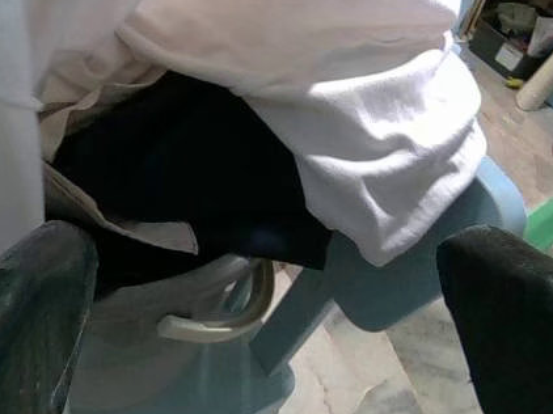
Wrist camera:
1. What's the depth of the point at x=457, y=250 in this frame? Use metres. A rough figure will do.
0.10 m.
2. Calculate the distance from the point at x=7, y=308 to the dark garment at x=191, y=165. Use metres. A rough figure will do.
0.24 m.
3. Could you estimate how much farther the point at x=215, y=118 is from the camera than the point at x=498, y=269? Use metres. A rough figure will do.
0.22 m.
